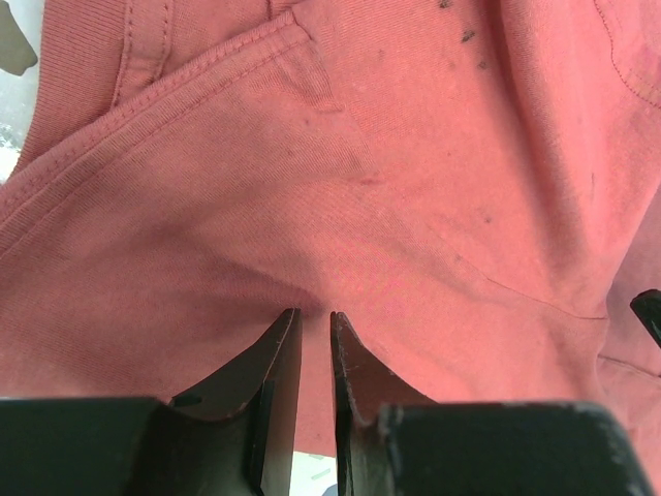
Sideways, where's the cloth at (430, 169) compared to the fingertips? For the cloth: 4.6 centimetres to the right.
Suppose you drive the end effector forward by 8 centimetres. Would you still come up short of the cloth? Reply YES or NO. NO
